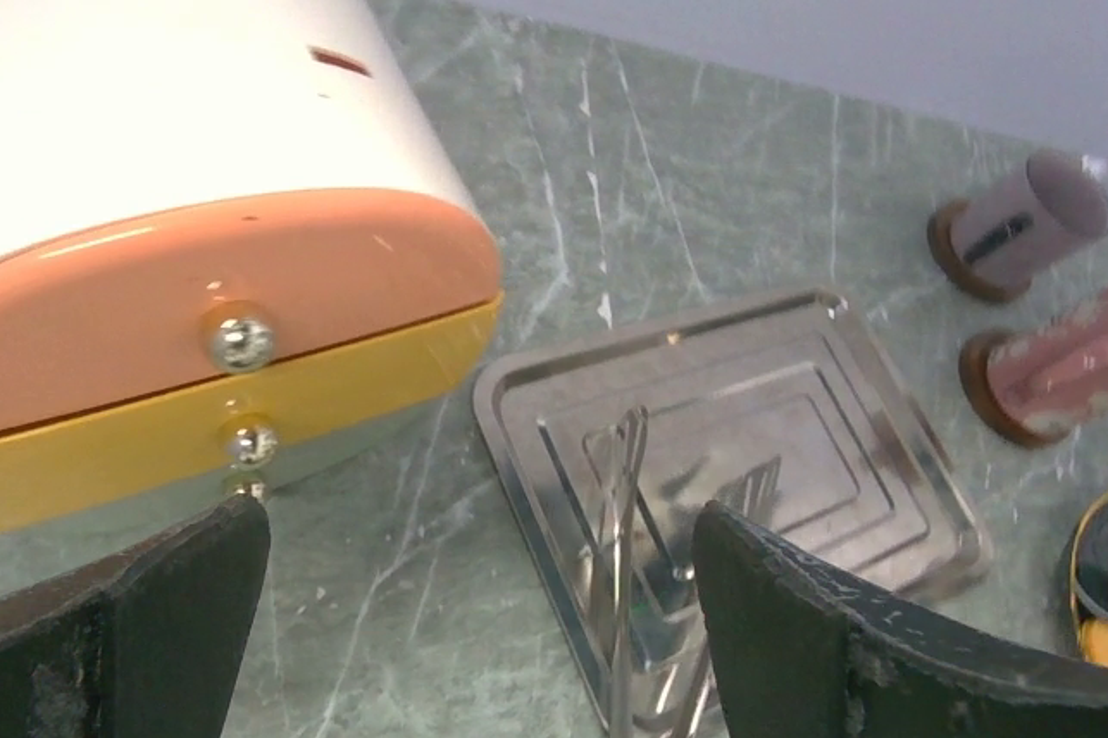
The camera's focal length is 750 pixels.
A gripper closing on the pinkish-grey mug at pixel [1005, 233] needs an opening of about 8.1 cm.
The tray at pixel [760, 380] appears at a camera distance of 55.9 cm.
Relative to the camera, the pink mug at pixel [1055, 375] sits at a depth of 55.6 cm.
